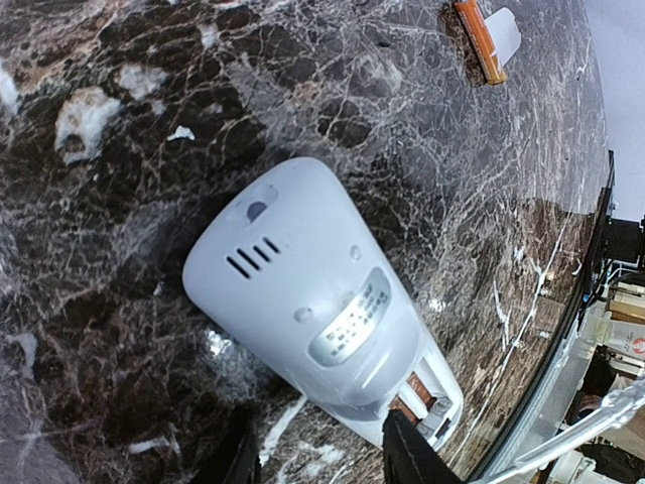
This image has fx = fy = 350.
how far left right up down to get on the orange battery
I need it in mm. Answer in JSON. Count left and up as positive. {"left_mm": -82, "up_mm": 105}
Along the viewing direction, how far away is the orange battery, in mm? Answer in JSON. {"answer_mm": 135}
